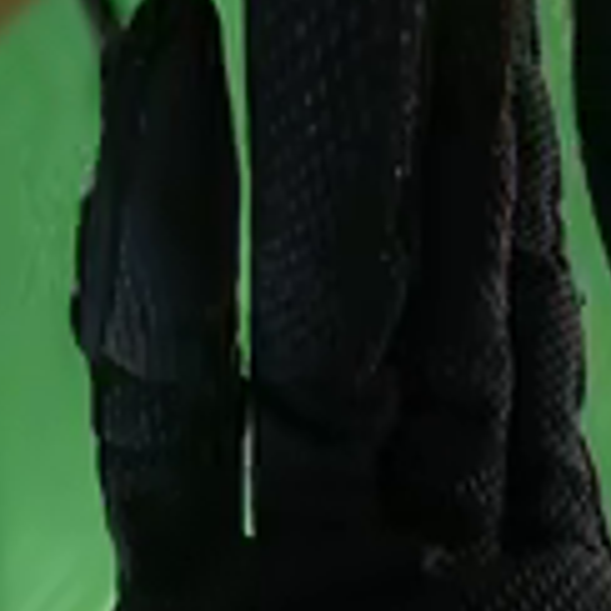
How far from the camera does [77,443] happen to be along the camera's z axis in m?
1.222

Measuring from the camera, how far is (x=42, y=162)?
1.198 metres

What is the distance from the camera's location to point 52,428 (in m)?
1.217

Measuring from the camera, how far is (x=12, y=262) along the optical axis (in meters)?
1.197

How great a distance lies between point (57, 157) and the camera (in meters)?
1.202

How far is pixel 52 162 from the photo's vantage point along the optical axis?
1.201 meters
